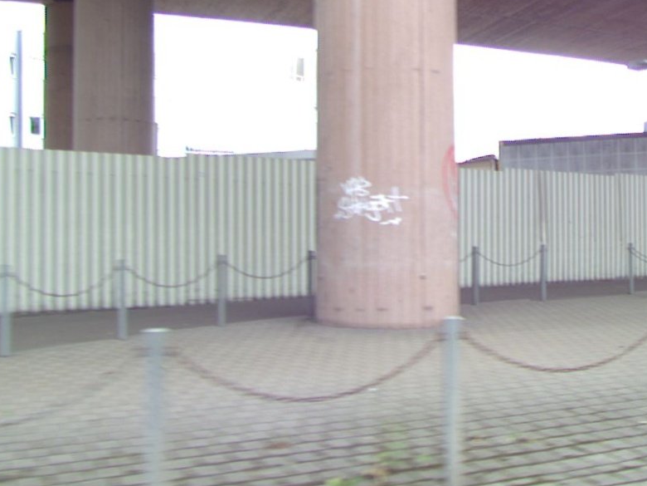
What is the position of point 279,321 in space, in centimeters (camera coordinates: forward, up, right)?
(1105, -100, -57)

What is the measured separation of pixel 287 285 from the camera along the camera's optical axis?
1556cm

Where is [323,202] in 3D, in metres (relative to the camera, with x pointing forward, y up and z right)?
(11.14, 0.53, 0.02)

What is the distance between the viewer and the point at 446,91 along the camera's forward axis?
10858mm

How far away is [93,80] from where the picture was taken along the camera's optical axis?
68.9 ft

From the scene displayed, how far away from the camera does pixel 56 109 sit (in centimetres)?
2944

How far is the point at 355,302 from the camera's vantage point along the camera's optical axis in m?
10.7

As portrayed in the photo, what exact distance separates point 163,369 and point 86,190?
22.9 ft

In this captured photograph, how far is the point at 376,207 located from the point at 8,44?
5850cm

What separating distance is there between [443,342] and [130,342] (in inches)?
135

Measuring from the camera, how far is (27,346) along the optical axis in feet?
31.3

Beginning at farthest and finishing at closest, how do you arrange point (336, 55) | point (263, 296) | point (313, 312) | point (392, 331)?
point (263, 296) → point (313, 312) → point (336, 55) → point (392, 331)

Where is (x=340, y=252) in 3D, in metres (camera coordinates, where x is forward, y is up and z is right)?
(10.81, -0.12, 0.24)

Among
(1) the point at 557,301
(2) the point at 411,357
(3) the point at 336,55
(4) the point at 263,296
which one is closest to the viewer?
(2) the point at 411,357

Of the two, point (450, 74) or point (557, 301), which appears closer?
point (450, 74)

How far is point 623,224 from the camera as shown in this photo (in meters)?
19.8

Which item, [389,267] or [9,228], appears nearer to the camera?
[389,267]

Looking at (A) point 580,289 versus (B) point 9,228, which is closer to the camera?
(B) point 9,228

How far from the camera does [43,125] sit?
97.5 feet

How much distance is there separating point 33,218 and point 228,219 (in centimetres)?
324

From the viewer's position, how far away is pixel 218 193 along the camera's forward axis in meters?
15.0

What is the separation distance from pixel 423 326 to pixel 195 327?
287 cm

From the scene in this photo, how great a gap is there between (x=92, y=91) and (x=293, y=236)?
8.15 meters
